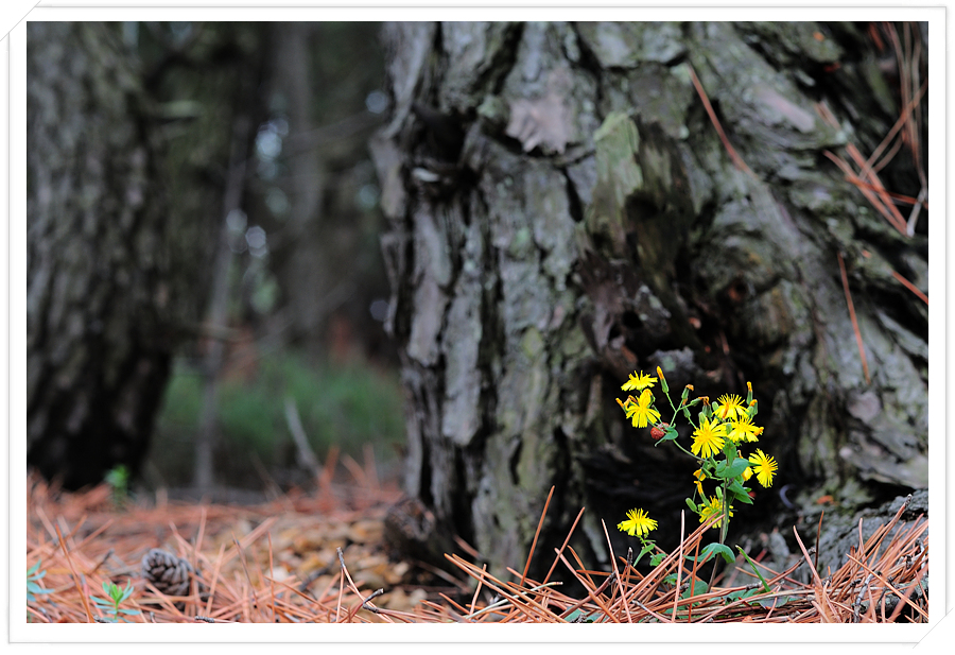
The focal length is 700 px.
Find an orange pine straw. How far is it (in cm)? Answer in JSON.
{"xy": [853, 317], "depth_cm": 57.1}
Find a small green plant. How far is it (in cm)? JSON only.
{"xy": [708, 451], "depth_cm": 41.7}
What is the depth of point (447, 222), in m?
0.641
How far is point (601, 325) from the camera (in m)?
0.549
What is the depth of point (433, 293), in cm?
64.3
